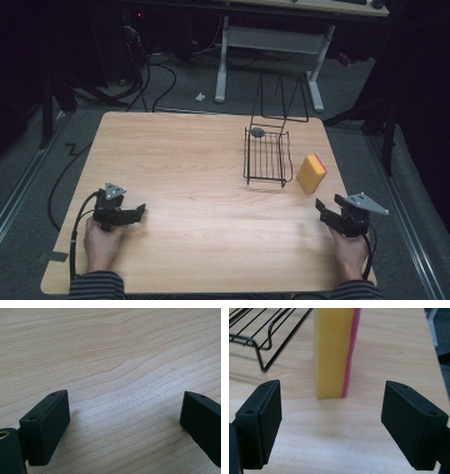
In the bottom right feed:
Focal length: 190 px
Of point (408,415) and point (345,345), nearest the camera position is point (408,415).
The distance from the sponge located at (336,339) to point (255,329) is 0.19 m.
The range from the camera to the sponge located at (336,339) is 0.14 m.
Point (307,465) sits 0.15 m from the camera.
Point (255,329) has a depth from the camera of 0.27 m.
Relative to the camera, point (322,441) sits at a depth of 0.17 m.
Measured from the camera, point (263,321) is 0.29 m away.
